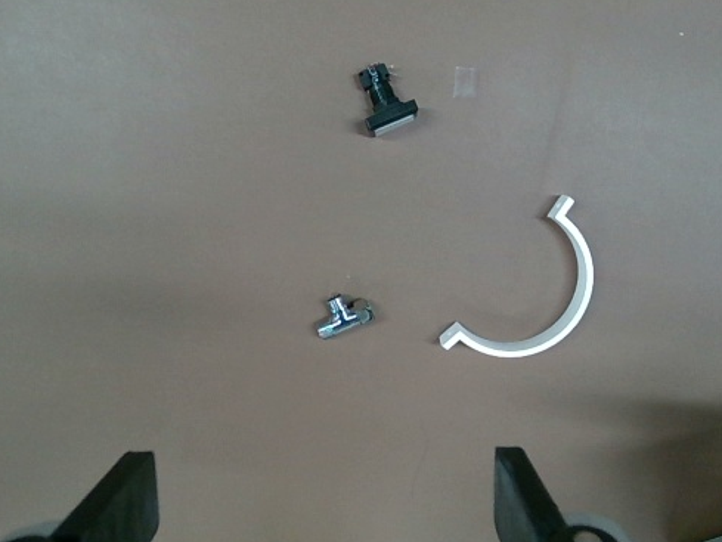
- What distance separates the spot at pixel column 468, row 403 from the camera? Tell me briefly.
- Close to 61.4 centimetres.
- What's the 3D distance the spot at pixel column 499, row 327 to the spot at pixel column 434, row 403? Tell me briefly.
- Around 10.7 centimetres, point to point.
- So how far away from us is the spot at pixel column 499, row 327 in this picture? Tell me briefly.
- About 59.8 centimetres.
- Roughly how far is the spot at pixel column 493, row 387 from the spot at pixel column 459, row 268 in the actual scene? Tell me briefly.
- Around 13.5 centimetres, point to point.
- Could you tell me how far apart the spot at pixel column 415, row 50 and the spot at pixel column 200, row 282 really are? Tell me briefly.
- Just about 31.5 centimetres.
- Compute the depth of the spot at pixel column 434, row 403 in camera coordinates. Tell me briefly.
- Close to 61.4 centimetres.
